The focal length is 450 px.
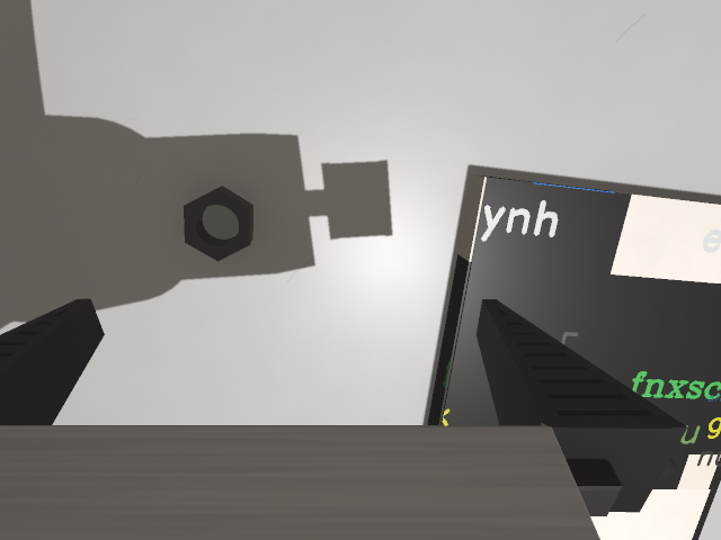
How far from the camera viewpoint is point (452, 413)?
0.218 meters

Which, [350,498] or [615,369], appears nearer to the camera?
[350,498]

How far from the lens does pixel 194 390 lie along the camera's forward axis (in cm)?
21.4

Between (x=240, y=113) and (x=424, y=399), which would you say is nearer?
(x=240, y=113)

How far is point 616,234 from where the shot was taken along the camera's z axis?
204 millimetres

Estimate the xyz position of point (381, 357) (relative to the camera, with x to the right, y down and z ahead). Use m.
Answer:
(0.010, 0.043, 0.223)

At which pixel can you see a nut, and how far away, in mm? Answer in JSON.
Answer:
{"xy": [206, 240], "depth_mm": 186}

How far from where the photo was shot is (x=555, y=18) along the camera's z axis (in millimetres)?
191

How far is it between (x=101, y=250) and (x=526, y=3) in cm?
20.5

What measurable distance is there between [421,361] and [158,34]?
0.596ft

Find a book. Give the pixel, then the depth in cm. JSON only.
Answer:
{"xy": [607, 309], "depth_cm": 21.4}

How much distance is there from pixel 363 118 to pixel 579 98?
9.7cm

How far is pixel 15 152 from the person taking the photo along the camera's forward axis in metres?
0.177

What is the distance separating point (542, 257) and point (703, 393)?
0.408ft

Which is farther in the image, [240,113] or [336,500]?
[240,113]

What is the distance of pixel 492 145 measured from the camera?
202 mm

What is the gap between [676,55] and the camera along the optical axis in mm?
202

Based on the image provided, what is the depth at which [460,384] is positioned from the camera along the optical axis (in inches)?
8.44

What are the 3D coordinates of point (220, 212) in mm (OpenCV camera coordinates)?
(-60, -25, 194)
